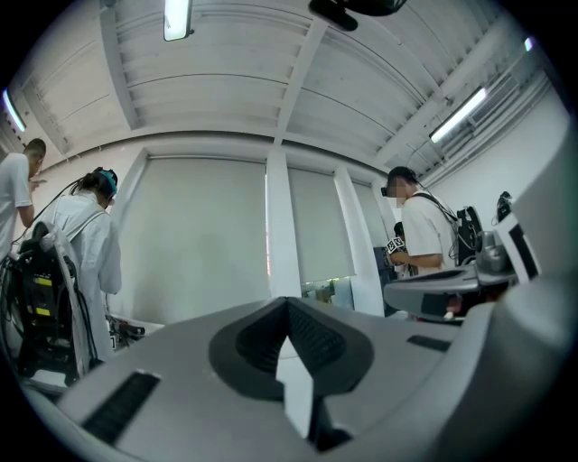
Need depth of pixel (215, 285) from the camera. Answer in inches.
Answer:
37.5
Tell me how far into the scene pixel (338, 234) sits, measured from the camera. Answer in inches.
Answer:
58.5
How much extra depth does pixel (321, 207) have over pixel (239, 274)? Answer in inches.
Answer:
19.8
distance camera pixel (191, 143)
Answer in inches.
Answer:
44.3
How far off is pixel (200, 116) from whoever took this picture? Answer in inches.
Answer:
42.1
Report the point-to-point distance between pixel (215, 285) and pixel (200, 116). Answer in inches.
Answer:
68.0
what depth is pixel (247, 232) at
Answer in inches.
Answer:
46.4
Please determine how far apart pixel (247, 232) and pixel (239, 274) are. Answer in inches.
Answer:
14.6
